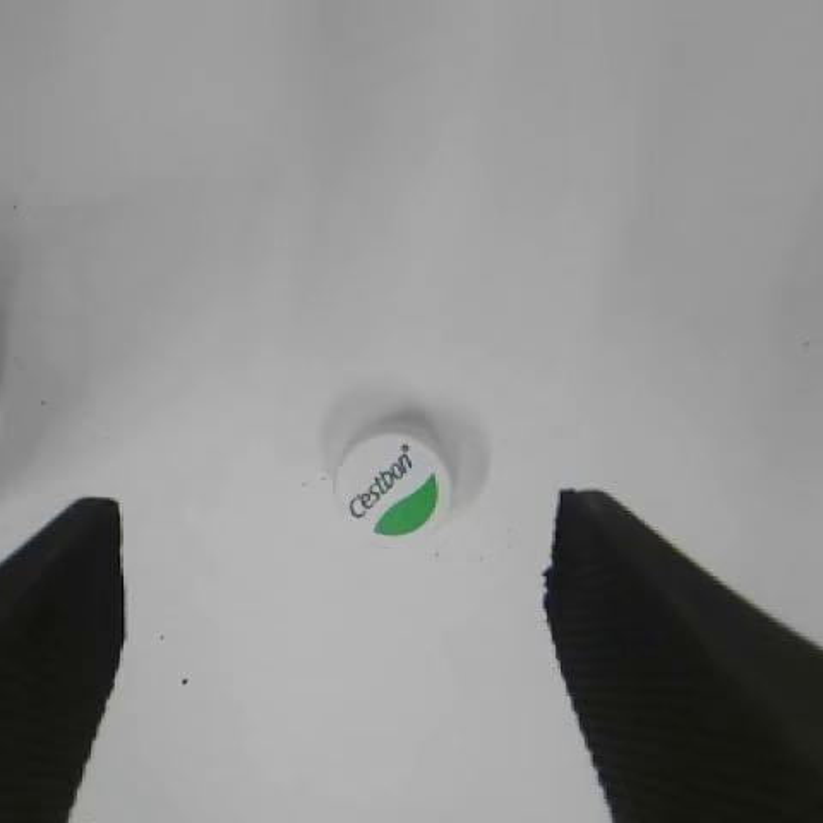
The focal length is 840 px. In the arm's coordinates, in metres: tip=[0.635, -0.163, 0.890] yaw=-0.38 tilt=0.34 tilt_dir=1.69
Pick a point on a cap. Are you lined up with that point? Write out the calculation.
Cap: pixel (393, 486)
Going straight down, the gripper lands at: (390, 436)
Gap right in the image ≈ 0.001 m
Gap up in the image ≈ -0.013 m
Image right, in the arm's axes = (cos(yaw), sin(yaw)) = (cos(-0.38), sin(-0.38)) = (0.929, -0.371)
Image up, in the arm's axes = (-sin(yaw), cos(yaw)) = (0.371, 0.929)
Move = gap right × image right + gap up × image up = 0.001 × (0.929, -0.371) + (-0.013) × (0.371, 0.929) = (-0.004, -0.012) m
New position = tip + move = (0.635, -0.163) + (-0.004, -0.012) = (0.631, -0.175) m
Distance to move = √((-0.004)² + (-0.012)²) = 0.013 m
Lined up (within 0.02 m)? 0.013 < 0.02, so yes
